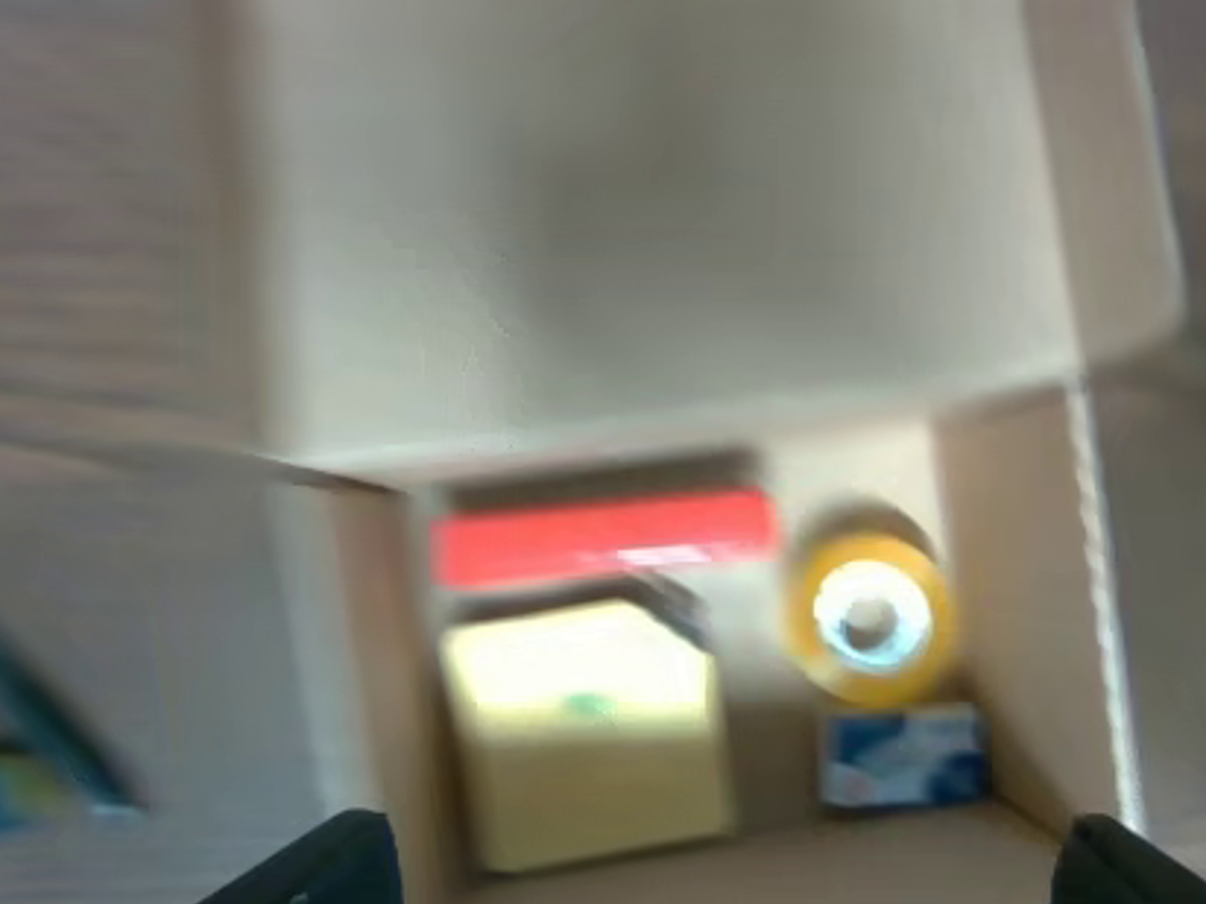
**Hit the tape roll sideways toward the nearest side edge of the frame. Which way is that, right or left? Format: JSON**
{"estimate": "right"}

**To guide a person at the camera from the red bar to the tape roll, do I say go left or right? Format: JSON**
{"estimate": "right"}

